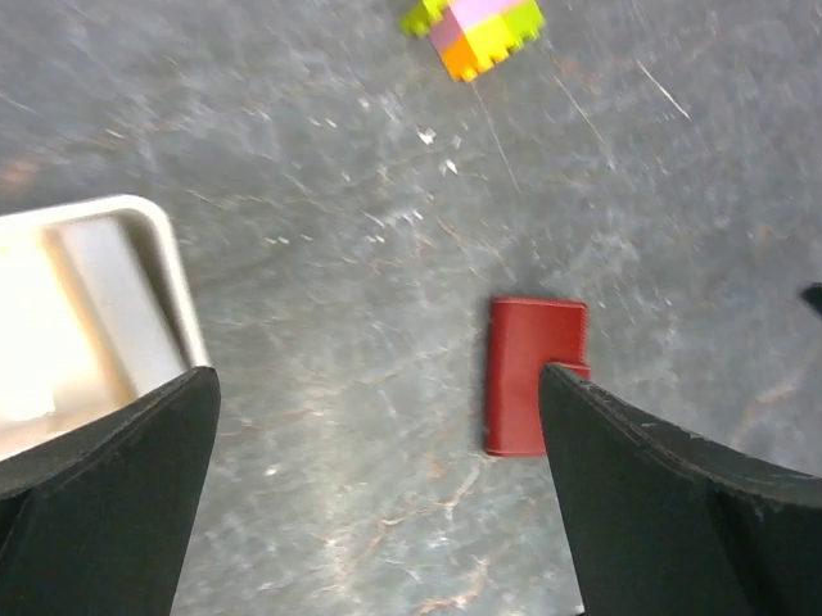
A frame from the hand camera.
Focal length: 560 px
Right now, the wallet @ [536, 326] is 24 cm from the gripper tips.
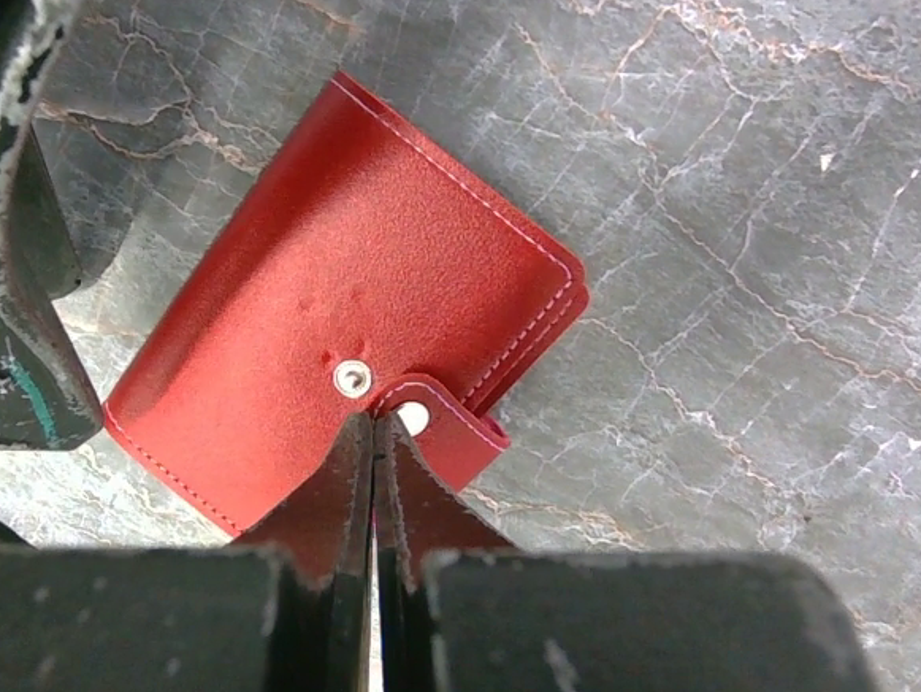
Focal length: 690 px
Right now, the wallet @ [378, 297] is 3 cm from the gripper tips.
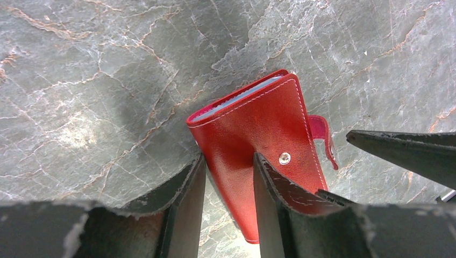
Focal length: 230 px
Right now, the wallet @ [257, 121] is 3 cm from the gripper tips.
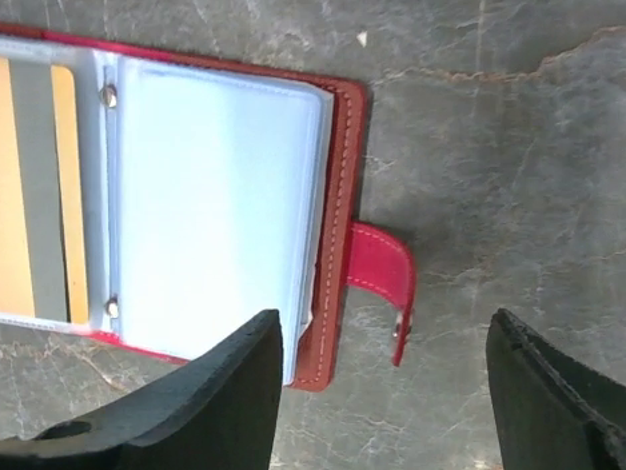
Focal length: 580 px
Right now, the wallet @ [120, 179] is 10 cm from the gripper tips.
